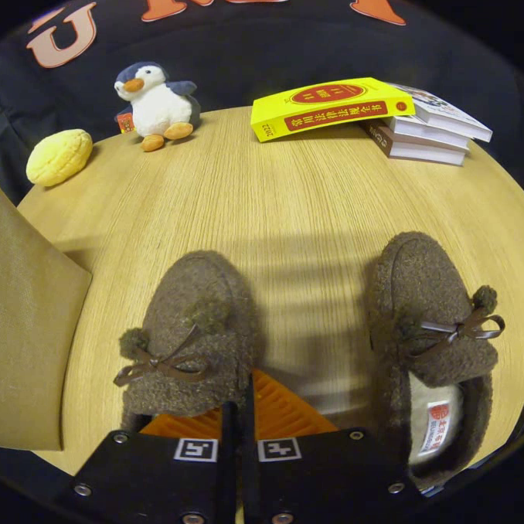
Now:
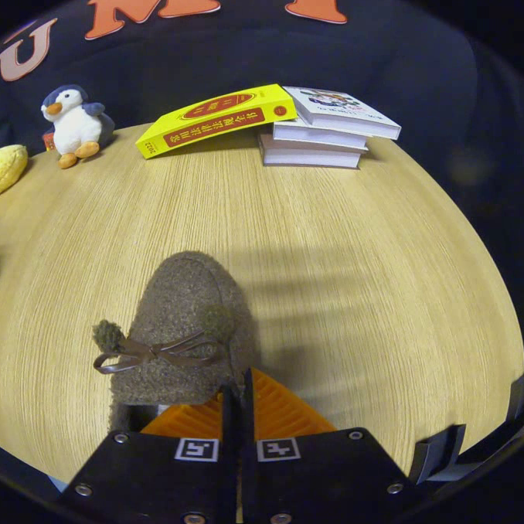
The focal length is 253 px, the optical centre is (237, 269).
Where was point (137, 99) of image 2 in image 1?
[208, 81]
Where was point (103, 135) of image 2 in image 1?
[193, 117]
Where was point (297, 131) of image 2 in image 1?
[415, 127]
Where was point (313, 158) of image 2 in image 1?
[427, 153]
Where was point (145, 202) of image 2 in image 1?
[292, 188]
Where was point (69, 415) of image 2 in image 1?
hidden
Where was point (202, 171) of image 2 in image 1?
[337, 159]
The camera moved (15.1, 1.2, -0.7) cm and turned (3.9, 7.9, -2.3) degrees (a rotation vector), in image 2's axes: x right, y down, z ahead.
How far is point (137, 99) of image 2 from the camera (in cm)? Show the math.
Same point in image 1: (208, 81)
Lens distortion: too large to triangulate
Estimated depth: about 48.9 cm
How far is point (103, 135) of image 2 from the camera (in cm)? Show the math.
Same point in image 1: (193, 117)
Lens distortion: too large to triangulate
Estimated depth: about 40.0 cm
